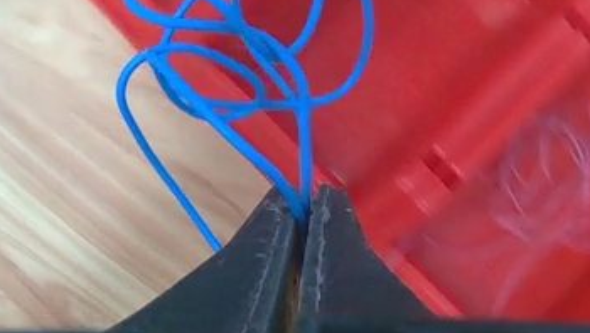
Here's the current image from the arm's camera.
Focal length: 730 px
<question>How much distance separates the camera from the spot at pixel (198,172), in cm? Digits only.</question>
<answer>37.4</answer>
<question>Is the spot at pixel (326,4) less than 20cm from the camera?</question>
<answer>Nope.</answer>
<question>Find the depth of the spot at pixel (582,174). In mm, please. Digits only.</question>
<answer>374</answer>
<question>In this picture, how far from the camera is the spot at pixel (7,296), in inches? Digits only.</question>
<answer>14.6</answer>
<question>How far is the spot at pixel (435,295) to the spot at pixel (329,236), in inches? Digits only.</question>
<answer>9.3</answer>
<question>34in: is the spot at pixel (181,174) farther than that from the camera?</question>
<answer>Nope.</answer>
